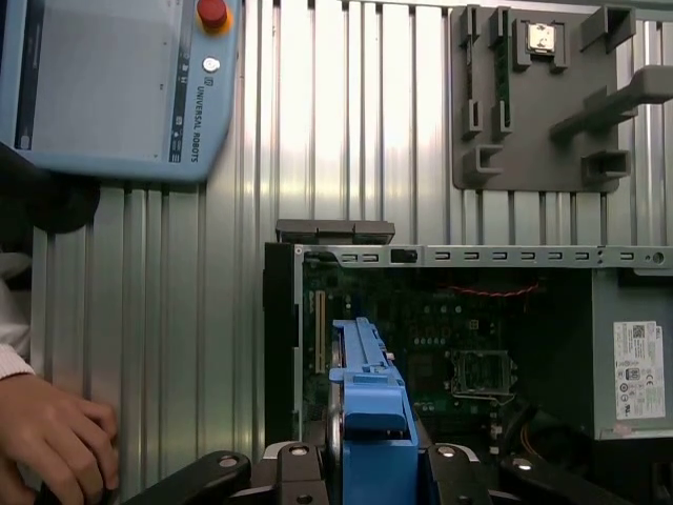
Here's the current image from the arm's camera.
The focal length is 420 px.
How far back from the lens is the disk at (367, 420)? A rough figure will do. Reply in plain English.
Answer: The distance between the lens and the disk at (367, 420) is 11 centimetres.
Please estimate how far the spot at (466, 437) lies from the spot at (515, 130). A rough figure will do. Reply in plain English.
Answer: Measured point to point, the spot at (466, 437) and the spot at (515, 130) are 36 centimetres apart.
distance camera the spot at (322, 304)
A rough figure will do. Reply in plain English.
Answer: Looking through the camera, the spot at (322, 304) is about 45 centimetres away.
For this image, determine the depth of the spot at (35, 120). A rough figure will do. Reply in plain English.
Answer: The spot at (35, 120) is at a depth of 42 centimetres.
Depth reading at the spot at (515, 130)? A rough figure will do. Reply in plain English.
Answer: Relative to the camera, the spot at (515, 130) sits at a depth of 49 centimetres.
